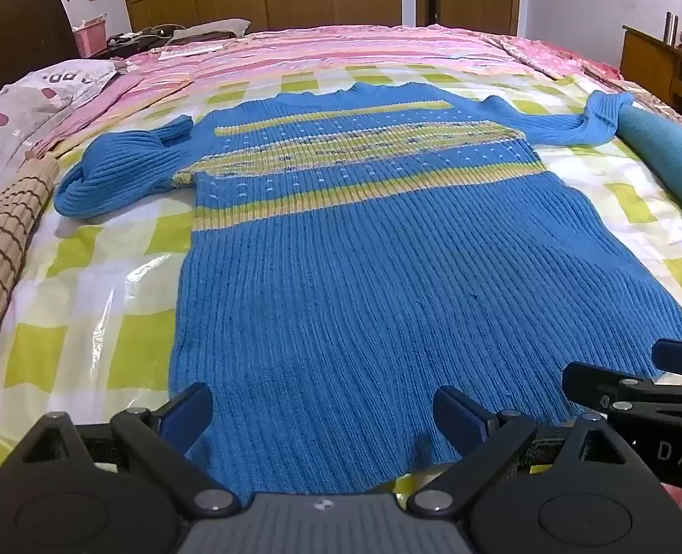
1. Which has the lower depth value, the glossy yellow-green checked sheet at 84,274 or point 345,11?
The glossy yellow-green checked sheet at 84,274 is nearer the lens.
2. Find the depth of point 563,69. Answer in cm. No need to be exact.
77 cm from the camera.
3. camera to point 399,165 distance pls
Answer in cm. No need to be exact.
31 cm or so.
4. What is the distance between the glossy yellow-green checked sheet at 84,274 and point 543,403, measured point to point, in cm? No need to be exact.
About 32 cm apart.
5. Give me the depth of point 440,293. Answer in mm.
Close to 212 mm.
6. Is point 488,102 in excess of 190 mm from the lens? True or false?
True.
